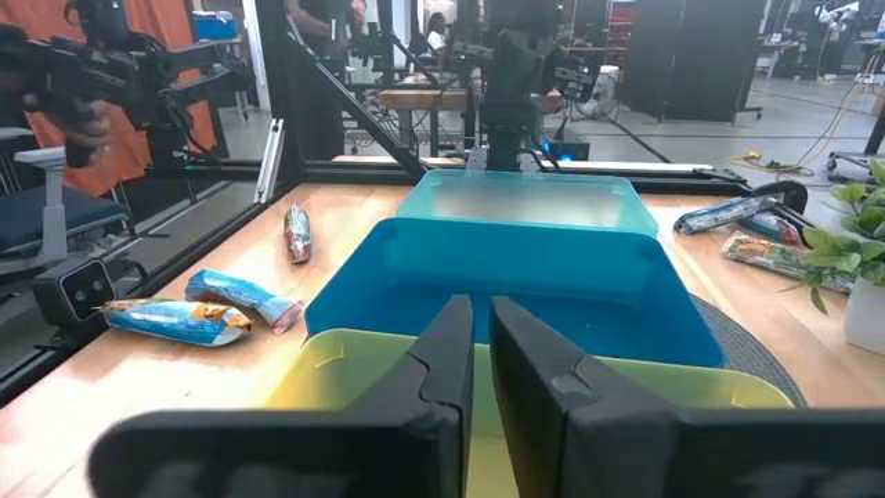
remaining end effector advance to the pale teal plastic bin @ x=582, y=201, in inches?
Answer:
About 14.8 inches
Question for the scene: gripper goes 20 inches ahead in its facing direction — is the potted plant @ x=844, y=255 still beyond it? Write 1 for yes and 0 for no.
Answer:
0
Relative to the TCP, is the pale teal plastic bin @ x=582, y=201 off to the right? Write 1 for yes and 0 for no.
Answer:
1
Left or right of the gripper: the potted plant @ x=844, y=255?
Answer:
Right
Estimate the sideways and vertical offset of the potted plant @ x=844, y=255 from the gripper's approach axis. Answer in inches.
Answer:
11.2 inches right / 2.5 inches down
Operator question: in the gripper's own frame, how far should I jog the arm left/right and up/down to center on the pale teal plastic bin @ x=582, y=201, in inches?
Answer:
5.6 inches right / 2.7 inches down
